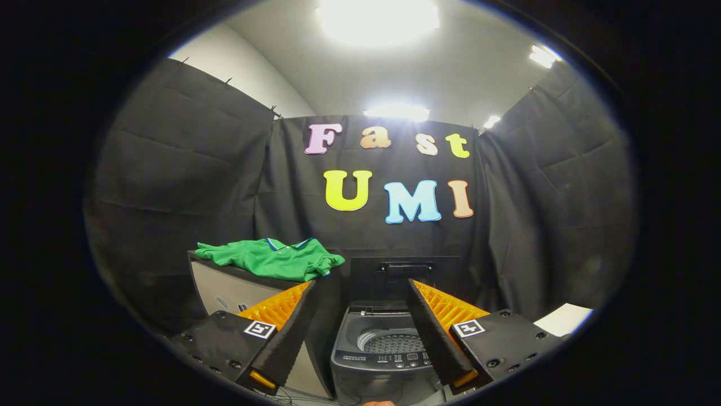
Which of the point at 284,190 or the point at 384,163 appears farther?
the point at 384,163

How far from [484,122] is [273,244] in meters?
3.486

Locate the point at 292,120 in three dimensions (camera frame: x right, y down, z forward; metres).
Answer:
(-0.600, -0.849, 1.267)

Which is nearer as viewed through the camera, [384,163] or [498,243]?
[498,243]

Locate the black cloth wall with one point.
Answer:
(180,169)

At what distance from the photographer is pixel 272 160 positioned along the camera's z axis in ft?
3.704

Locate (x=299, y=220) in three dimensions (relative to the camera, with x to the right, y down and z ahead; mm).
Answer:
(-415, 68, 1120)

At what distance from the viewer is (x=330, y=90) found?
6.270ft

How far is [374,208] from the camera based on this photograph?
3.845 feet

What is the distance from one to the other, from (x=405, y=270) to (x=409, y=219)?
64.0cm

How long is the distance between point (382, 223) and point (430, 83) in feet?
7.137

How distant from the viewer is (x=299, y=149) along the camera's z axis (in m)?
1.209

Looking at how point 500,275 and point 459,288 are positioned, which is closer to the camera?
point 500,275

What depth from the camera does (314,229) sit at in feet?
3.637

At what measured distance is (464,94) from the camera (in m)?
1.780

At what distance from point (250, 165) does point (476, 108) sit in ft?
9.989

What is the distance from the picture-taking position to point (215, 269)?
12.28 inches

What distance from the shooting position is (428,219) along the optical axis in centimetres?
112.0
